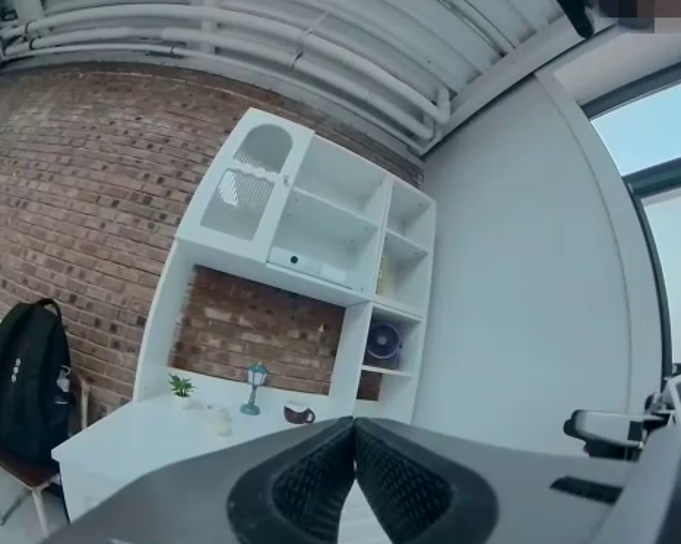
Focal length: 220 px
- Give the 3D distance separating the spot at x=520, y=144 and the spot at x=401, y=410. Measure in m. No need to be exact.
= 1.51
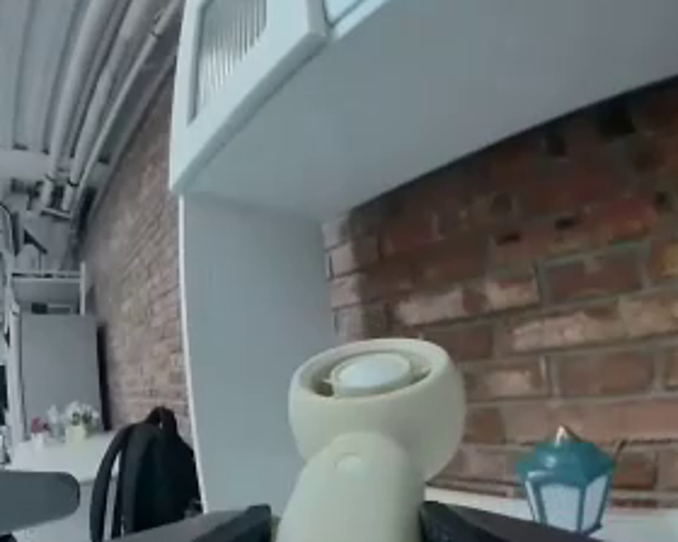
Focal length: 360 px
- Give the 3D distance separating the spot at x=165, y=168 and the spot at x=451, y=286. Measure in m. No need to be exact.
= 1.45
